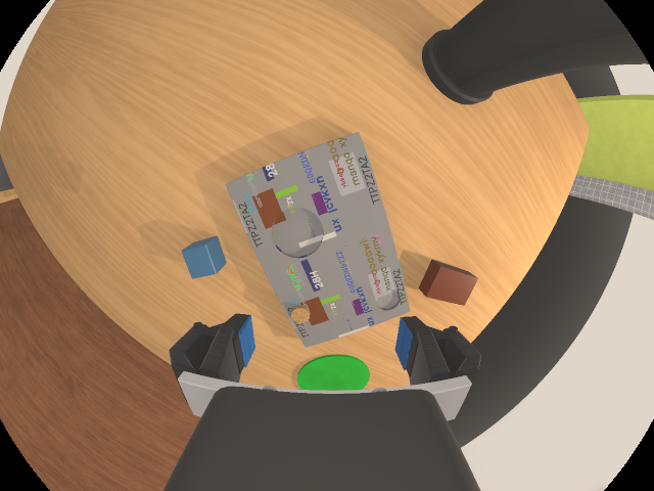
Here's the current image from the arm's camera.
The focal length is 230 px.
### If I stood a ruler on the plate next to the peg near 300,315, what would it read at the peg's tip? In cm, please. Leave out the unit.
0.7

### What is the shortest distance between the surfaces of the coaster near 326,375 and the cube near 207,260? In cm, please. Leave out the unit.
16.1

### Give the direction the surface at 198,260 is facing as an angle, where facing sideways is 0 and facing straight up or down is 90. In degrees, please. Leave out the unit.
90

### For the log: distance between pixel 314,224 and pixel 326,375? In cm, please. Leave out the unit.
20.8

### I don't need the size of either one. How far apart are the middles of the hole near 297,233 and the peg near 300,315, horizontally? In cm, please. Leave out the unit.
8.3

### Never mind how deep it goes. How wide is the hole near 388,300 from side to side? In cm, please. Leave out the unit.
2.6

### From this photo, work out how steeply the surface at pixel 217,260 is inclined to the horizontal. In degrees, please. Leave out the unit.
89

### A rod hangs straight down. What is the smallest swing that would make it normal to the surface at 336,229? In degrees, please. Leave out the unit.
0

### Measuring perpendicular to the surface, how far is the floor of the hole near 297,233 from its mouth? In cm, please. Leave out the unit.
0.5

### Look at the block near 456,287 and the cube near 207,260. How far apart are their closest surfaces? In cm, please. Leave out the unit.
21.3

